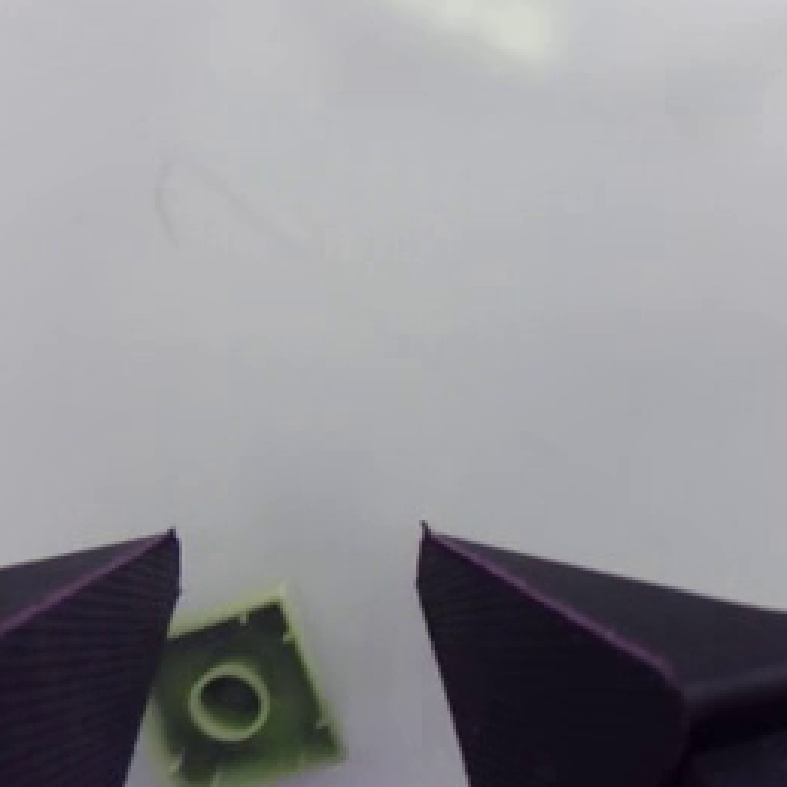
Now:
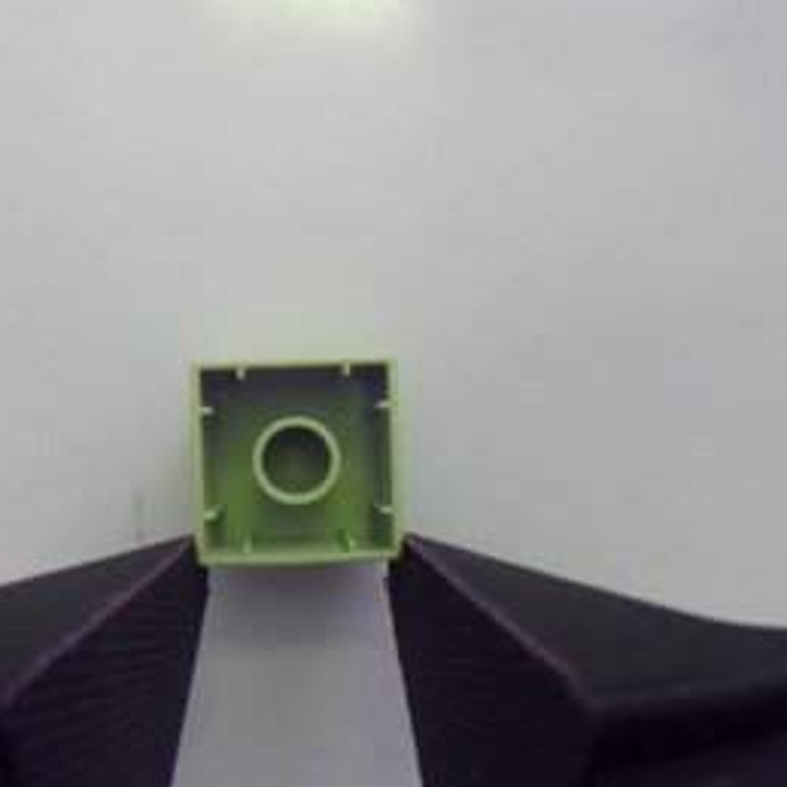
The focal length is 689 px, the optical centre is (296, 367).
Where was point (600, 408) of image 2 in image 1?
[580, 202]
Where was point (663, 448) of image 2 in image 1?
[637, 255]
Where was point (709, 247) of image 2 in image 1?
[701, 119]
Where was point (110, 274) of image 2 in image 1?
[199, 18]
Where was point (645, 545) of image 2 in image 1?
[611, 335]
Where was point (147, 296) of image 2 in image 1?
[222, 36]
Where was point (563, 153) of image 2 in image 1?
[579, 19]
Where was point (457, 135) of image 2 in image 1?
out of view
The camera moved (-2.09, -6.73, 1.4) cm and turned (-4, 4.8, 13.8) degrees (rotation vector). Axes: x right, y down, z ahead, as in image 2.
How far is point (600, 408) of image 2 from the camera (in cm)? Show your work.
In image 1: (580, 202)
Lens distortion: too large to triangulate
Depth by eye ~ 12.8 cm
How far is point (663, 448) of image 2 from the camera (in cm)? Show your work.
In image 1: (637, 255)
Lens distortion: too large to triangulate
Depth by eye ~ 12.8 cm
